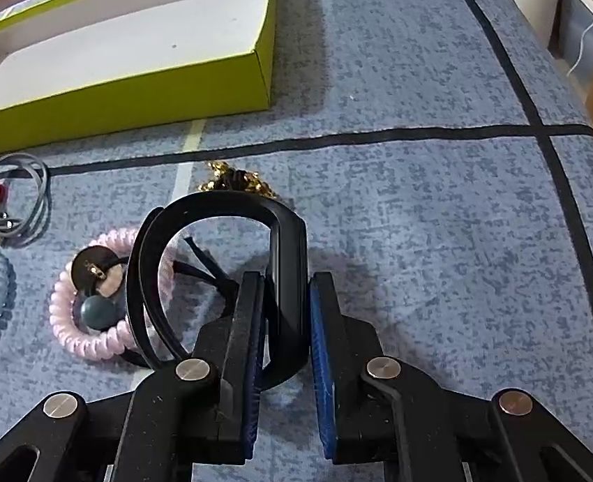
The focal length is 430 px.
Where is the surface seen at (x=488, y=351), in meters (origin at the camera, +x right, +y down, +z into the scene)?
(0.058, 0.035, 0.119)

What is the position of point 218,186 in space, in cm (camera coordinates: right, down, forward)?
(-2.9, -2.0, 15.7)

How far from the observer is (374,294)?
13.7 cm

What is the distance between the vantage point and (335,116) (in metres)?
0.18

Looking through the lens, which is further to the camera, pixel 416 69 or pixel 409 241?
pixel 416 69

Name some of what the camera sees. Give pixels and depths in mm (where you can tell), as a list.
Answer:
- black headband (216, 206): 133 mm
- pink coil tie (102, 346)

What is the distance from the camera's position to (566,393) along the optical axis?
4.17 inches

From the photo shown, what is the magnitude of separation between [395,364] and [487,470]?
2.8 centimetres

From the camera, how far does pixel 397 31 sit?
20.9cm

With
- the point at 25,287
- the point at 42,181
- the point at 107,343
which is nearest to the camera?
the point at 107,343

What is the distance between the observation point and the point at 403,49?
19.9cm

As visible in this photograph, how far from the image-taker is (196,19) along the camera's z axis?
24.9 centimetres

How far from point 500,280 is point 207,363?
9.7cm

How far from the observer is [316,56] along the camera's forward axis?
20.7 cm

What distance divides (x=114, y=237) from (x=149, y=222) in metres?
0.03

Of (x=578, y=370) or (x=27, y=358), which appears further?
(x=27, y=358)

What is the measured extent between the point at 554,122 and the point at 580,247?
0.206 feet

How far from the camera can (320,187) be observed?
16.2 centimetres
